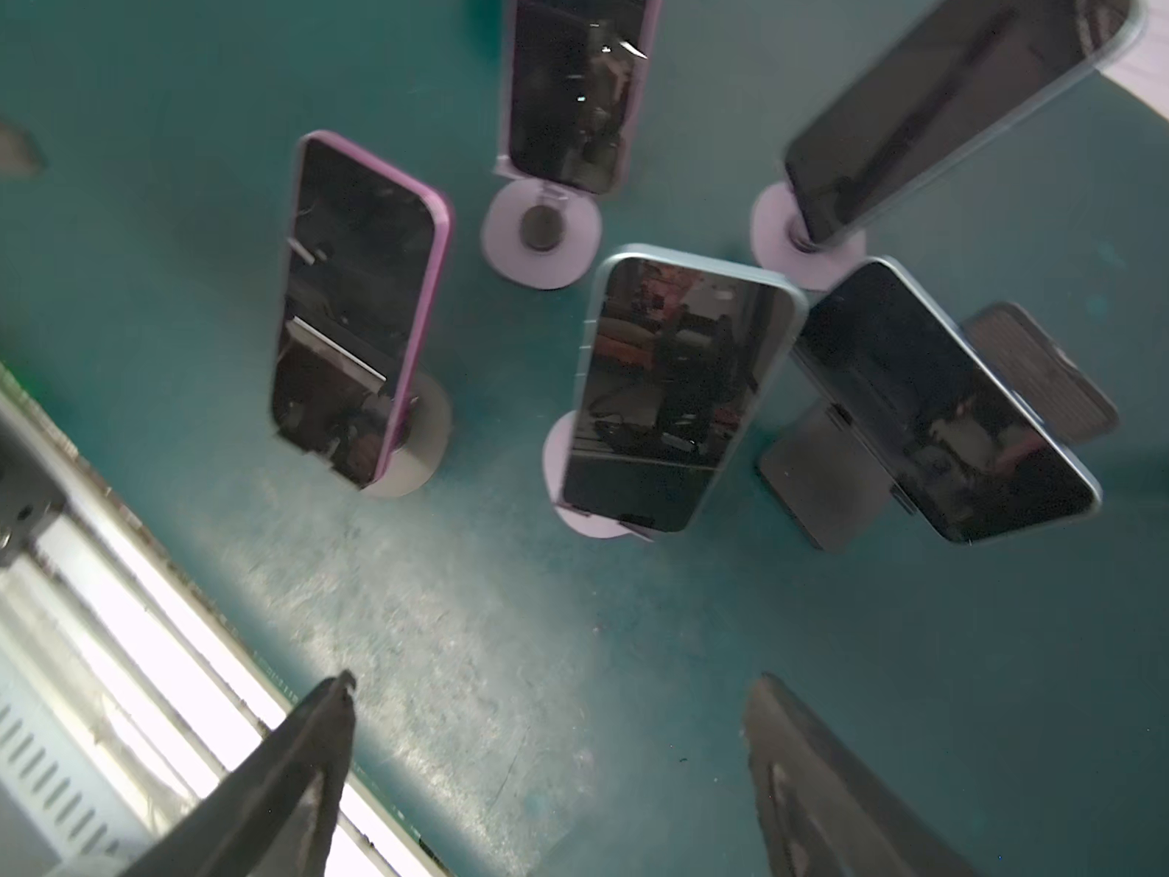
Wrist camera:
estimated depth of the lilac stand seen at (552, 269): 14.1 inches
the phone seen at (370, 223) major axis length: 5.8 inches
